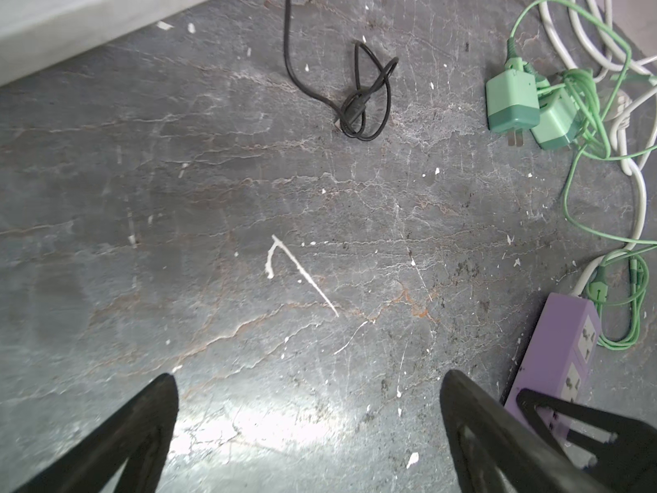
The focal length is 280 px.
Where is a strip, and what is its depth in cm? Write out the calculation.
Location: (557, 341)
Edge pixels: (526, 351), (587, 375)
Span in pixels = √((587 − 526)² + (375 − 351)²) = 66 px
True span ≈ 5.9 cm
Distance from the camera = focal length × true span ÷ span in pixels = 280 × 5.9 ÷ 66 = 25.0 cm
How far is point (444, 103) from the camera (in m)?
0.244
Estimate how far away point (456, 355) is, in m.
0.237
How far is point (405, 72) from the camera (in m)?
0.226
